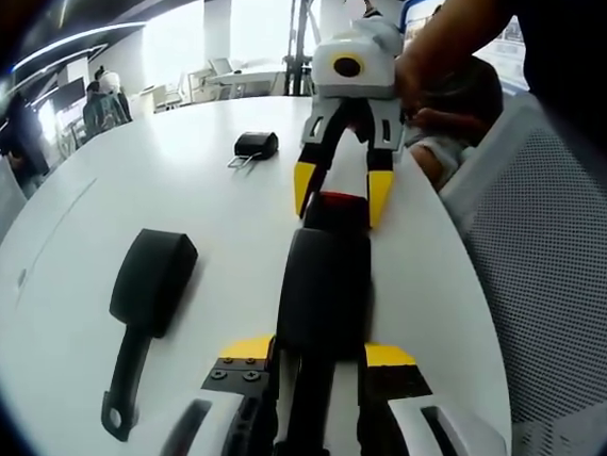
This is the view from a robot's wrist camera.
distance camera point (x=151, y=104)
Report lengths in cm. Approximately 279.8 cm.
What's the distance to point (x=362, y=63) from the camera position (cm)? Approximately 14.8 cm.
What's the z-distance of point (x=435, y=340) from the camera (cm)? Approximately 11.9 cm.
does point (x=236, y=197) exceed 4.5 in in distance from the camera Yes.
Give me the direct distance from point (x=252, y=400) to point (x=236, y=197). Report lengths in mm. Approximately 196 mm.
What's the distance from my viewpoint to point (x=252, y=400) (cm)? Approximately 5.7 cm.
